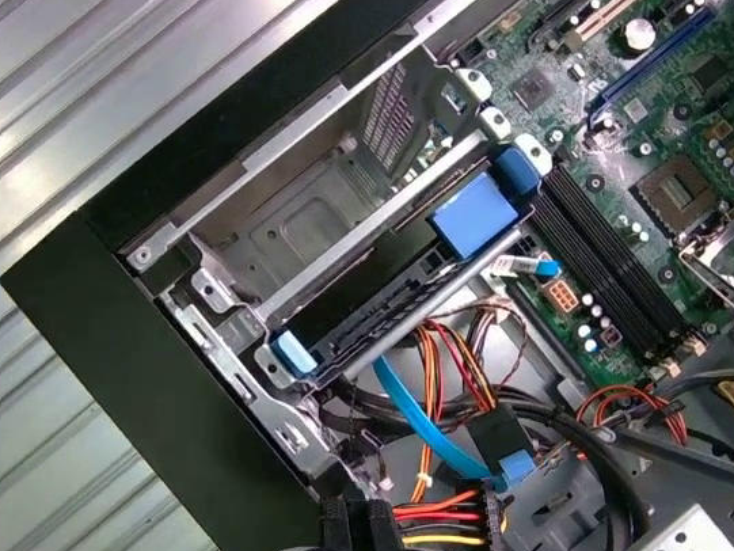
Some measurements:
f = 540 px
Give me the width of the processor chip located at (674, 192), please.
0.043 meters
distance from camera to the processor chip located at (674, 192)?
0.338 meters
